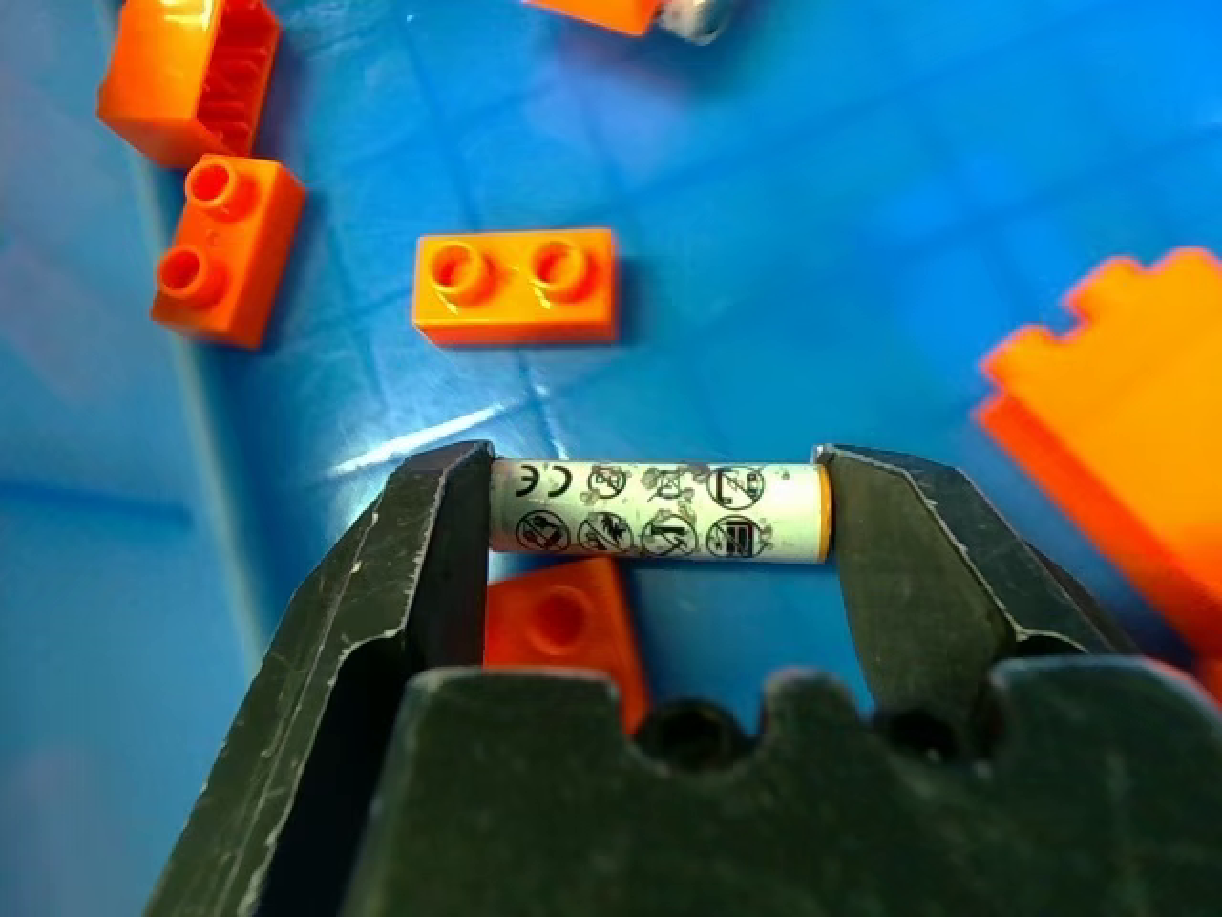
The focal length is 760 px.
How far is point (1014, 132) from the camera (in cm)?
12.7
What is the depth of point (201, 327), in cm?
12.0
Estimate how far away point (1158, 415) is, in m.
0.090
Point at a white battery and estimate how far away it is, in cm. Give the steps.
Pixel: (657, 511)
Edge pixels: (491, 509), (829, 513)
Size in the image = √((829 − 491)² + (513 − 509)²) = 338 px
Physical size ≈ 4.9 cm
Depth = focal length × physical size ÷ size in the image = 760 × 4.9 ÷ 338 = 11.0 cm
